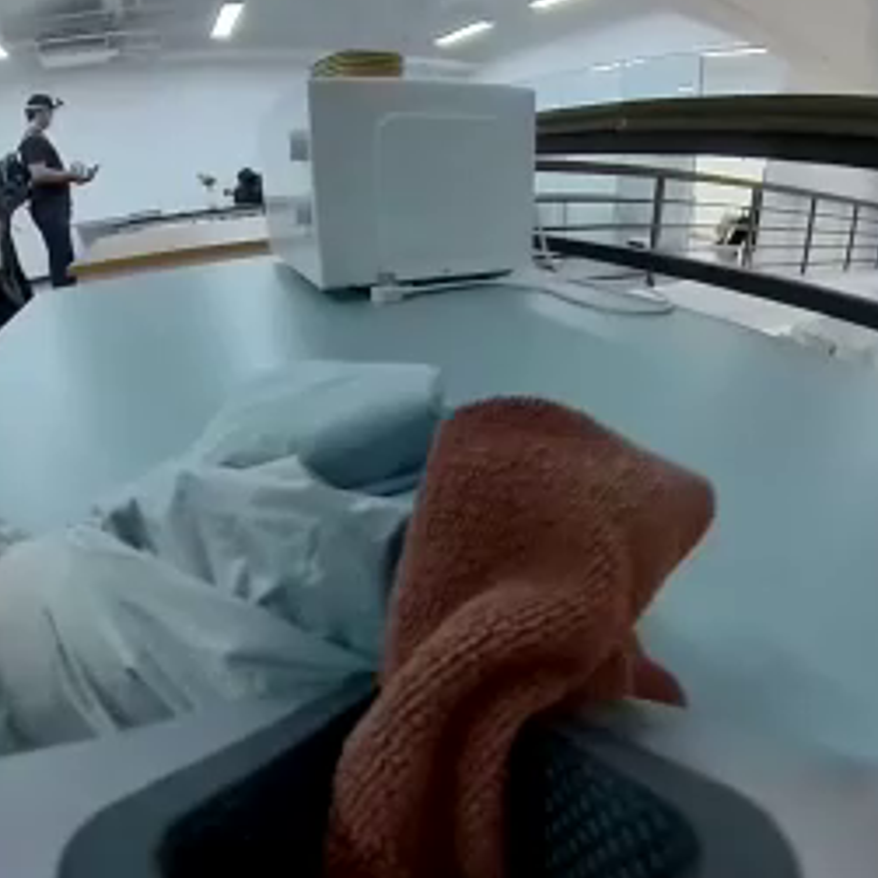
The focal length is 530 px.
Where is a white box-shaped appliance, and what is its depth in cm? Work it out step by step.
Pixel: (393, 183)
Edge pixels: (400, 82), (400, 281)
Size in the image = 281 - 82 = 199 px
Physical size: about 23.1 cm
Depth = focal length * physical size / size in the image = 530 * 23.1 / 199 = 61.5 cm
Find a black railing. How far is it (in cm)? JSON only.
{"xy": [732, 222], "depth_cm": 414.9}
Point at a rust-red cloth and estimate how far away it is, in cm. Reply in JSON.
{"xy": [547, 526], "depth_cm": 9.6}
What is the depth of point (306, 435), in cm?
13.1
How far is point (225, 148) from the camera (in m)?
4.872
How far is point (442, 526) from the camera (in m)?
0.100
